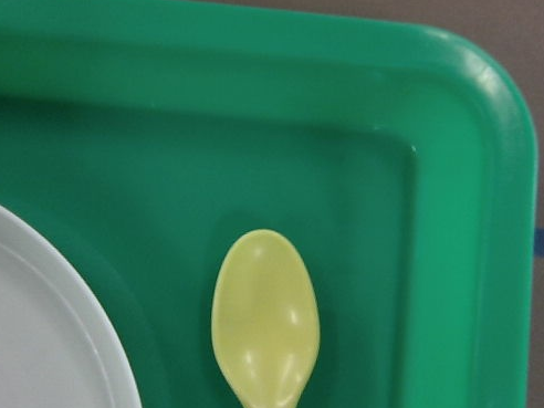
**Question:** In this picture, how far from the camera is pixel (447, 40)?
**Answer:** 5.8 in

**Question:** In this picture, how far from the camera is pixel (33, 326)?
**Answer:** 6.3 in

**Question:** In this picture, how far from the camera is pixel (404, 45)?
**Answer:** 5.8 in

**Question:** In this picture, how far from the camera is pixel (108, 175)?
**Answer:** 6.8 in

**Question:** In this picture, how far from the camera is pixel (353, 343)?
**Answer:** 6.8 in

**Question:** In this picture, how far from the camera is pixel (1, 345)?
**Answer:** 6.3 in

